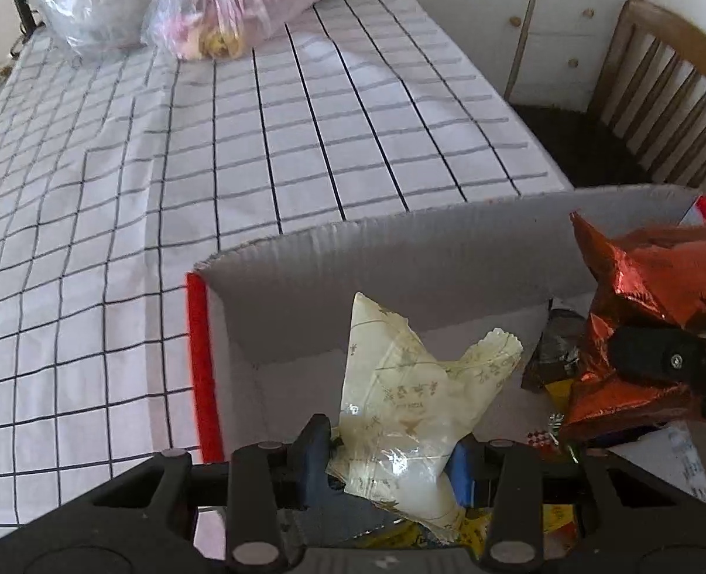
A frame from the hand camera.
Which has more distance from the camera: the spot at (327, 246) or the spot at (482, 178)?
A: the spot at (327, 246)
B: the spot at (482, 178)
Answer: B
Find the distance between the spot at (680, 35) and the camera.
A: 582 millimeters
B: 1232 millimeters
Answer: A
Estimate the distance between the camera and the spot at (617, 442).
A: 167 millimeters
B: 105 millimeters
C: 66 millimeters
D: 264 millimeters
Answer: A
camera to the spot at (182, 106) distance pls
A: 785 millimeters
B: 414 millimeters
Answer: B
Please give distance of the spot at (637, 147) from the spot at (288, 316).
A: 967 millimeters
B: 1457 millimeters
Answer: A
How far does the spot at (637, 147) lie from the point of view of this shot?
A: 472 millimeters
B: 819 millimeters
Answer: B
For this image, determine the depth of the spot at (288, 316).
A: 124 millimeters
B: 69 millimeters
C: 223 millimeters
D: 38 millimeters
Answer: C
